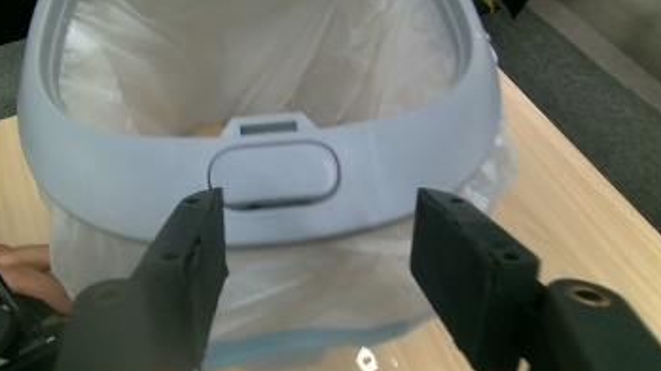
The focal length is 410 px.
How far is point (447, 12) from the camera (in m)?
0.177
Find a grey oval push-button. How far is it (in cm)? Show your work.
Location: (267, 175)
Edges: (211, 181), (337, 169)
Size in the image = √((337 − 211)² + (181 − 169)²) = 127 px
Physical size ≈ 4.0 cm
Depth = focal length × physical size / size in the image = 410 × 4.0 / 127 = 12.9 cm
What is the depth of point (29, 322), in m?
0.243
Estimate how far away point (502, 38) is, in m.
1.469
